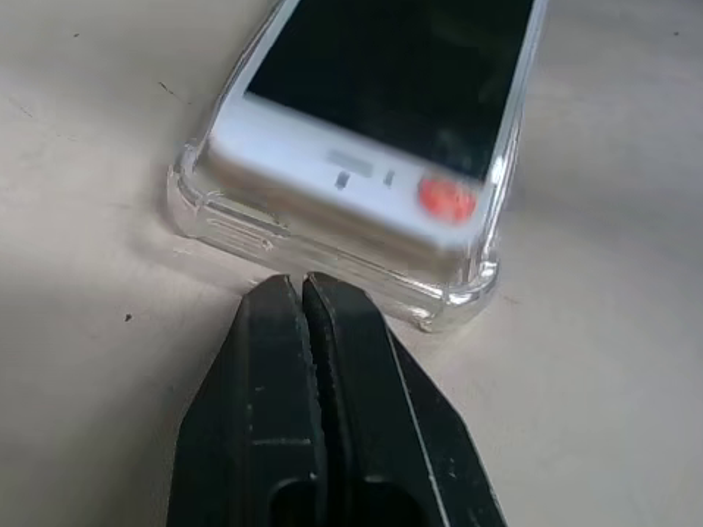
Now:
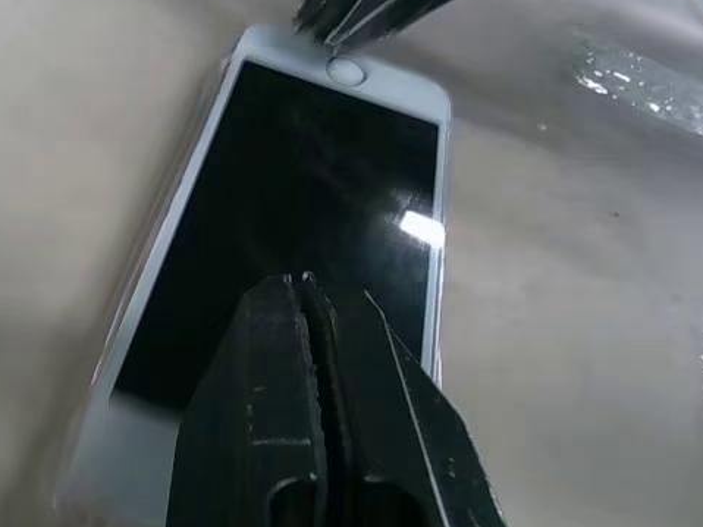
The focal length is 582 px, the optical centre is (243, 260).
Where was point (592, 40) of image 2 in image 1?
out of view
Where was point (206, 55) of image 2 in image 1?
out of view
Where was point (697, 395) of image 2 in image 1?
out of view
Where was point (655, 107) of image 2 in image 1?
out of view
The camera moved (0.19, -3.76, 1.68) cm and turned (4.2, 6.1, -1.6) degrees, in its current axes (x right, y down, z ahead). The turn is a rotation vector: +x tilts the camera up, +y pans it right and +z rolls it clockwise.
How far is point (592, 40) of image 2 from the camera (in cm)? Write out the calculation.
Match in image 1: out of view, so can't triangulate
Depth by eye ≈ 22.1 cm
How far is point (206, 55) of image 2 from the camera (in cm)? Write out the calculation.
Match in image 1: out of view, so can't triangulate
Depth by eye ≈ 16.0 cm
